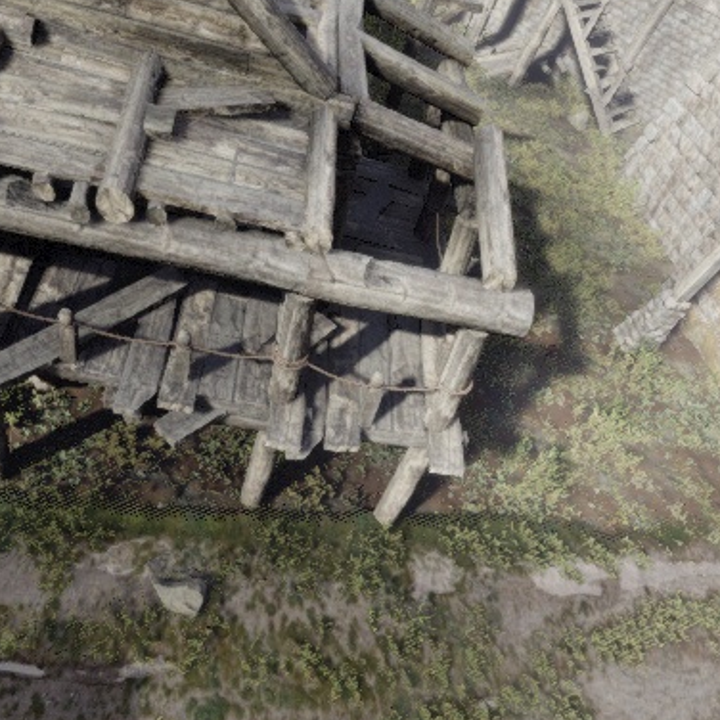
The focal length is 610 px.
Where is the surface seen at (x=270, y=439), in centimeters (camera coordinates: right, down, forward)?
(-125, 113, 831)

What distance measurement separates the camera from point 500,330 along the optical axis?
821cm

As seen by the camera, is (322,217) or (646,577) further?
(646,577)

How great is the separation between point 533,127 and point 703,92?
19.5 ft

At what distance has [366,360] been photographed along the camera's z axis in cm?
1004

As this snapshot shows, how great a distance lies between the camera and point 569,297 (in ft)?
57.1

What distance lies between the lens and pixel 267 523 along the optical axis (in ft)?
33.9

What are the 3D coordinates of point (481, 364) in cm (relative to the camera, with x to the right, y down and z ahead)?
(277, 21, 1484)

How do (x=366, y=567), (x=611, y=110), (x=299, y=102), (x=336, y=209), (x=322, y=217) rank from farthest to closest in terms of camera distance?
1. (x=611, y=110)
2. (x=366, y=567)
3. (x=336, y=209)
4. (x=299, y=102)
5. (x=322, y=217)

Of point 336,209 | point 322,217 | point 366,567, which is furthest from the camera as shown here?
point 366,567

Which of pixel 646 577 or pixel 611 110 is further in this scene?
pixel 611 110

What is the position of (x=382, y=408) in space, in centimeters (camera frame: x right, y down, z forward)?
(30, 80, 945)

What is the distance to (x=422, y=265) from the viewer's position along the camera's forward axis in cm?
1201

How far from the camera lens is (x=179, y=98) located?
7.73m

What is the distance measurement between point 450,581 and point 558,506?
3.40m

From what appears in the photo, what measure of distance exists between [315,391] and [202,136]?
12.4ft

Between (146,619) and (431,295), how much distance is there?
621 centimetres

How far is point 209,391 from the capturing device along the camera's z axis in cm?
856

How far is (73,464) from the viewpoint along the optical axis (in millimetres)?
9962

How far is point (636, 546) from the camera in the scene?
475 inches

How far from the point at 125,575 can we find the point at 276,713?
3104 mm

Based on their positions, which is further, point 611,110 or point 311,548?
point 611,110

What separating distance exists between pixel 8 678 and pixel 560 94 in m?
27.1
